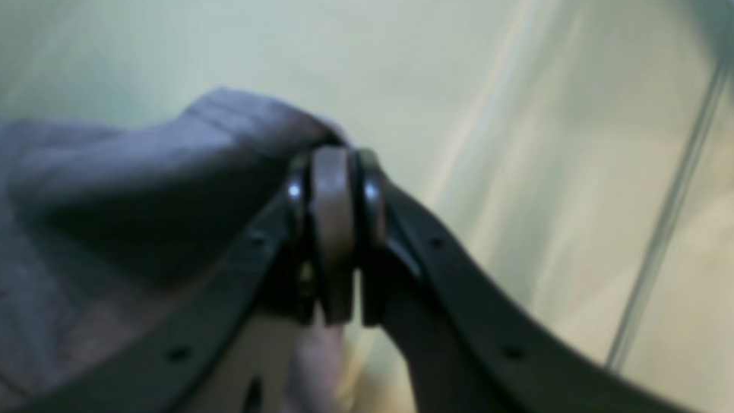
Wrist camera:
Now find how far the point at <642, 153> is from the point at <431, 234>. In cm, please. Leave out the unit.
26.6
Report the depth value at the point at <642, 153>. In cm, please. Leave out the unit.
28.7
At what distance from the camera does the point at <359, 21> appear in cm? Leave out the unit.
26.5
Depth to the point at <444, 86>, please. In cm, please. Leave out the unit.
26.9
